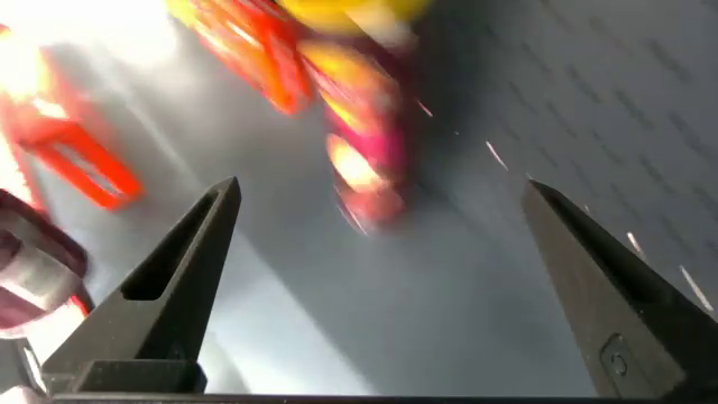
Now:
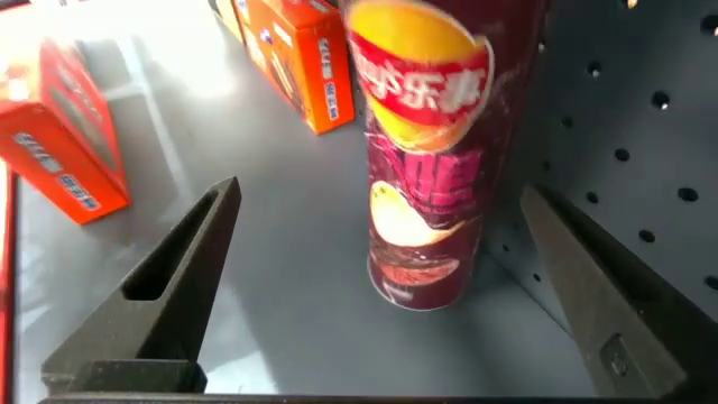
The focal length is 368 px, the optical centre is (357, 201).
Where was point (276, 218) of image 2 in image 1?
[263, 179]
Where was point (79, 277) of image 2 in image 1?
[123, 246]
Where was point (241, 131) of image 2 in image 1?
[218, 115]
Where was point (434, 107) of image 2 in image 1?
[361, 95]
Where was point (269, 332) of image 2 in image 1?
[277, 257]
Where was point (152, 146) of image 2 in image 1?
[145, 138]
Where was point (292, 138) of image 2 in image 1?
[261, 115]
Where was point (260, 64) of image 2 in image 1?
[220, 53]
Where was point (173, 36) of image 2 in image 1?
[129, 34]
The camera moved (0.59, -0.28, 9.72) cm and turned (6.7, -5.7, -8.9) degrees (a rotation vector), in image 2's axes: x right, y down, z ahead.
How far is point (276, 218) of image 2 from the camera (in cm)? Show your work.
In image 1: (263, 179)
Lens distortion: small
Corrected for the turn = (263, 179) rotated by (-6.7, 5.7, 8.9) degrees = (302, 211)
Shift in x = 302 − 276 = 26 px
Pixels from centre = 302 − 357 = -55 px
Depth = (focal length × move right − pixels from centre × move ahead) / shift = (368 × 0.59 − (-55) × 9.72) / 26 = (217.12 − (-534.6)) / 26 = 751.72 / 26 = 28.9 cm
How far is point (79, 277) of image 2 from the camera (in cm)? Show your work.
In image 1: (123, 246)
Lens distortion: small
Corrected for the turn = (123, 246) rotated by (-6.7, 5.7, 8.9) degrees = (161, 254)
Shift in x = 161 − 79 = 82 px
Pixels from centre = 161 − 357 = -196 px
Depth = (focal length × move right − pixels from centre × move ahead) / shift = (368 × 0.59 − (-196) × 9.72) / 82 = (217.12 − (-1905.12)) / 82 = 2122.24 / 82 = 25.9 cm
